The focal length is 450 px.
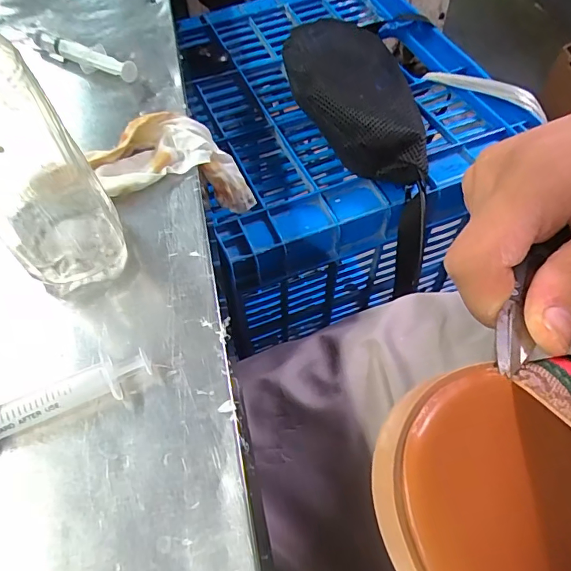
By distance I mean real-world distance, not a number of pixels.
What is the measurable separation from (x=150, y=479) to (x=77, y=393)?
5.8 centimetres

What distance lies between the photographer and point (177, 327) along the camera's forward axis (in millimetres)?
267

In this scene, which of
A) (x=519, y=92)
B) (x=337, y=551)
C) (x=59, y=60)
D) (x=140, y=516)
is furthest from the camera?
(x=519, y=92)

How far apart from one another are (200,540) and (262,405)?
182 mm

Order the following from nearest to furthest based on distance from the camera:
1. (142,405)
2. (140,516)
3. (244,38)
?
1. (140,516)
2. (142,405)
3. (244,38)

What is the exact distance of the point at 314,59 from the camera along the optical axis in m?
0.50

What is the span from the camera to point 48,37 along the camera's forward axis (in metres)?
0.42

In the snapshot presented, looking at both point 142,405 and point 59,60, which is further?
point 59,60

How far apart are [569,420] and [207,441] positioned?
164 millimetres

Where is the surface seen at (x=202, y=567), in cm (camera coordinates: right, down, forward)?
(-3.7, 12.6, 20.3)

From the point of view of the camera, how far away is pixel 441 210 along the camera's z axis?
19.66 inches

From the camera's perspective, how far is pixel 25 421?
0.23 metres

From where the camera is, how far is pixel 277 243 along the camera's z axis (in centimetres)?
43.9

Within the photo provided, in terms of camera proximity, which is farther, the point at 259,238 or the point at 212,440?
the point at 259,238

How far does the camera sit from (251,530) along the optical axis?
20.8cm

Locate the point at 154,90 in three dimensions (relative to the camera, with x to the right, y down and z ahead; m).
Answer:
(-0.115, -0.170, 0.394)

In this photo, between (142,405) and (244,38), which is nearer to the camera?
(142,405)

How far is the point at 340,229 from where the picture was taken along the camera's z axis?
459 millimetres

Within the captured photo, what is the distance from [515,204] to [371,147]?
300mm

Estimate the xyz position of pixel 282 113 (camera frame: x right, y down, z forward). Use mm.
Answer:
(-4, -208, 546)

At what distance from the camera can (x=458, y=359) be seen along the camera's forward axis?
1.052 ft

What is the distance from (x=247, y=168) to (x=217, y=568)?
0.39m

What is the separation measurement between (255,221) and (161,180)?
13.4 cm
